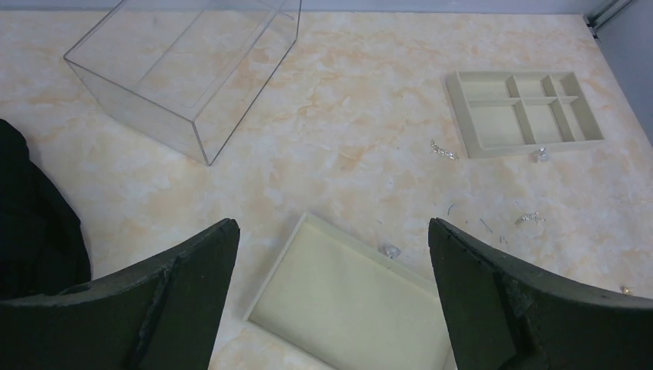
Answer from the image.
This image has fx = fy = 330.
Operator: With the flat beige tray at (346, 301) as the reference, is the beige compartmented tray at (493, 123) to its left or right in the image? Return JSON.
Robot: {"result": "right"}
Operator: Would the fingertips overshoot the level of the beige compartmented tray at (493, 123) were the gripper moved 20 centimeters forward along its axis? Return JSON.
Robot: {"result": false}
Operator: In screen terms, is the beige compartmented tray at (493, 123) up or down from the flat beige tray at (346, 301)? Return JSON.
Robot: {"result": "up"}
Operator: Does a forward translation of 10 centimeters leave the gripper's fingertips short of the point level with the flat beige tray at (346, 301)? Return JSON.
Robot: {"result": false}
